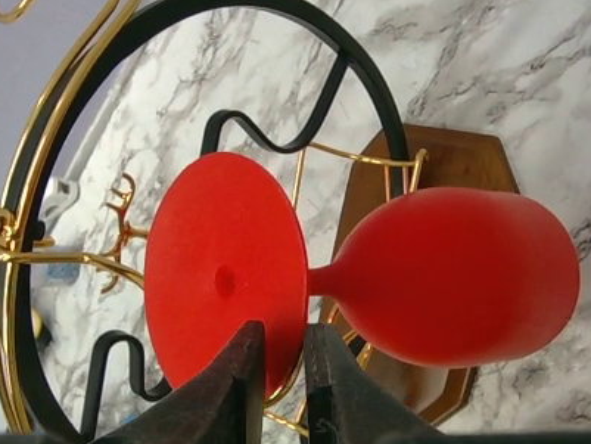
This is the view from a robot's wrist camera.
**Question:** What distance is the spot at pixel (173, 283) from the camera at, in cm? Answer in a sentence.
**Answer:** The spot at pixel (173, 283) has a depth from the camera of 18.1 centimetres.

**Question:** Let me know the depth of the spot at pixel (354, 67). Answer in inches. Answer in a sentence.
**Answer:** Seen from the camera, the spot at pixel (354, 67) lies at a depth of 13.6 inches.

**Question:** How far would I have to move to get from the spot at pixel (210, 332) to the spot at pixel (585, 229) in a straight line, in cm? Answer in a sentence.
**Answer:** A string stretched from the spot at pixel (210, 332) to the spot at pixel (585, 229) would measure 27.0 centimetres.

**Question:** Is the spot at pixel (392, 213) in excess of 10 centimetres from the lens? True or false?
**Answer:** True

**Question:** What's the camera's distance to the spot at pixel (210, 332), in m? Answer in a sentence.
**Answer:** From the viewpoint of this photo, the spot at pixel (210, 332) is 0.169 metres away.

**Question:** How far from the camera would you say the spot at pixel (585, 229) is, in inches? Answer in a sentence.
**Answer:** The z-distance from the camera to the spot at pixel (585, 229) is 13.6 inches.

